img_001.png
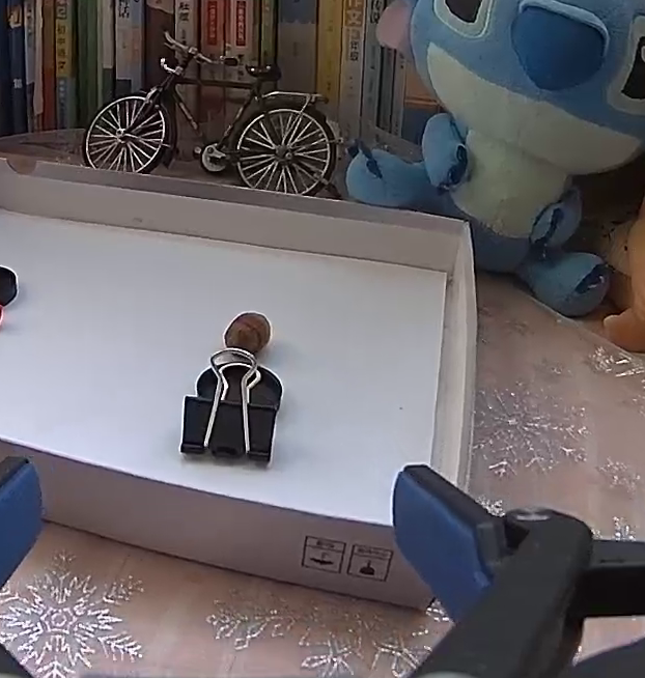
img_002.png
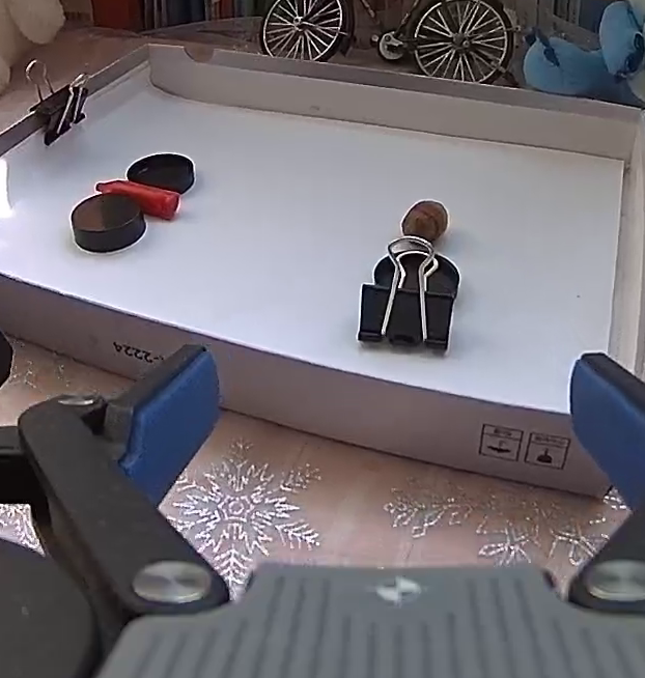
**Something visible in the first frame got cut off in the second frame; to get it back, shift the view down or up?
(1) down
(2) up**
2

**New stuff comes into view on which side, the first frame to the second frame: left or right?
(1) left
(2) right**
1

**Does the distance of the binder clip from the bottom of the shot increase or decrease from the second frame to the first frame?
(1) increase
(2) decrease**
2

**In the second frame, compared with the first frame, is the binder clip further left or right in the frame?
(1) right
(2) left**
1

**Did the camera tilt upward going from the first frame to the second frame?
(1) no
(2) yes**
1

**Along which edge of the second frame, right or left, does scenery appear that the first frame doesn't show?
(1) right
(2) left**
2

